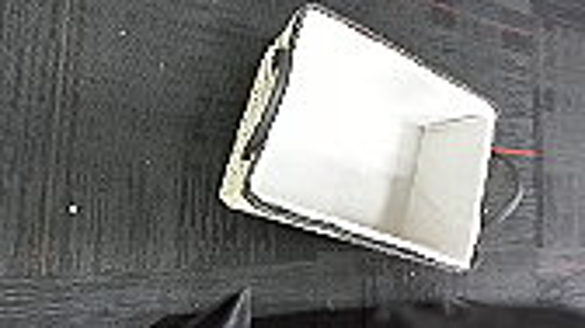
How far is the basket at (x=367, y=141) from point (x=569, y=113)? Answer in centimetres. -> 70 centimetres
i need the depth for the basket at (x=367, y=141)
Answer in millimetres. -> 614 millimetres
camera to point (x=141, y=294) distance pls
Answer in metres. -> 0.47 metres
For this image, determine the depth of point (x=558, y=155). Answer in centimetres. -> 85 centimetres
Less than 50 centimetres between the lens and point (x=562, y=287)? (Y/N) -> N
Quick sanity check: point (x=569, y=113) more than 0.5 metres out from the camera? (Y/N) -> Y
